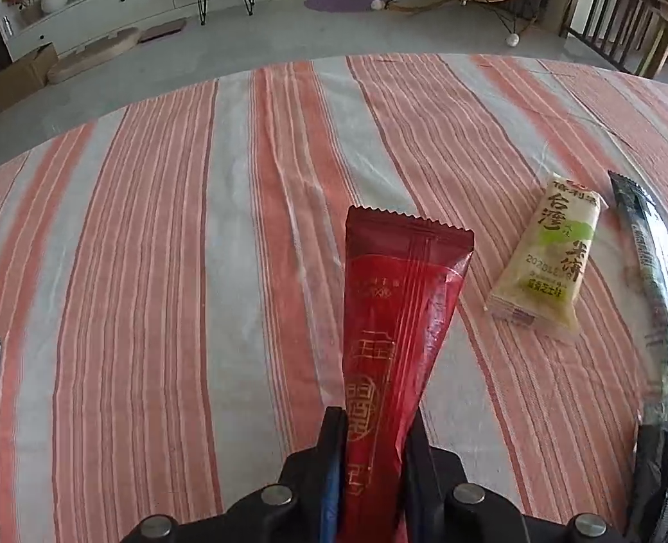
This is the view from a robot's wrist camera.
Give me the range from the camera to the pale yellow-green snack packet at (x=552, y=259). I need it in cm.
15.5
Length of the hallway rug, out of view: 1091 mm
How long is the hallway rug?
The hallway rug is 1091 mm long.
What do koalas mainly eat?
Eucalyptus leaves
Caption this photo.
A robot gripper holds a shiny wrapped item above a striped cloth.
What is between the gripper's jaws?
A long red packet
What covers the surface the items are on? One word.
Tablecloth
